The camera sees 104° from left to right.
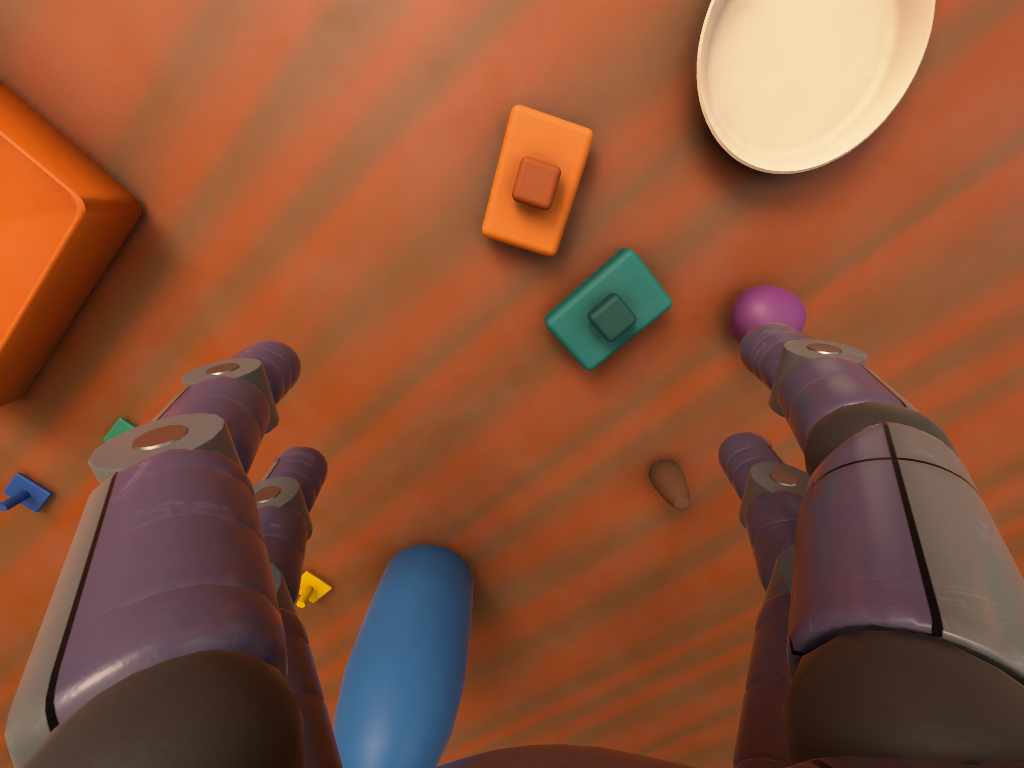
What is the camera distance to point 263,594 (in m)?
0.05

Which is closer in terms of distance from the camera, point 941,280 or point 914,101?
point 914,101

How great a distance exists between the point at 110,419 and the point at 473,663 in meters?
0.35

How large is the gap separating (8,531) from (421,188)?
425 millimetres

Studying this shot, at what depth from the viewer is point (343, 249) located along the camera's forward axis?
9.14 inches

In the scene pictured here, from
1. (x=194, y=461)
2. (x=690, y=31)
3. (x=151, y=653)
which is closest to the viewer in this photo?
(x=151, y=653)

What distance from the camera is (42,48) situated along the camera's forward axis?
0.20m

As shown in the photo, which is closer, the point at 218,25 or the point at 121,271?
the point at 218,25

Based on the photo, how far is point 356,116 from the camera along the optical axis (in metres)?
0.21

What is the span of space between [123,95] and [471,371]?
0.23 metres

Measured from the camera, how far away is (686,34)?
0.19 meters

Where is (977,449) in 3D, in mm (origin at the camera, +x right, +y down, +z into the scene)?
(318, 45, 275)

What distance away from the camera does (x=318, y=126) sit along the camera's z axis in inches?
8.22

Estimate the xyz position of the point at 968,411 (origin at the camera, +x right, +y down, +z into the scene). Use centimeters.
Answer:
(29.9, 1.8, 26.5)

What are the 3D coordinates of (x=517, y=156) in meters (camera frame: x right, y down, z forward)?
(0.003, -0.111, 0.197)

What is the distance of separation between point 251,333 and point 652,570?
337mm

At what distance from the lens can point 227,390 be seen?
101 mm

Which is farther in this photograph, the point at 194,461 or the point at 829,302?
the point at 829,302

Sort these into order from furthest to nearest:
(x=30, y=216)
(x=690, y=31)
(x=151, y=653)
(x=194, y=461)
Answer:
(x=30, y=216) → (x=690, y=31) → (x=194, y=461) → (x=151, y=653)

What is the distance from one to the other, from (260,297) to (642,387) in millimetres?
244

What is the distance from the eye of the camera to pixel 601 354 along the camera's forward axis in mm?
235

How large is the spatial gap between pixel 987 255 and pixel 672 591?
0.30 m

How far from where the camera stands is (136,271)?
23.9 centimetres
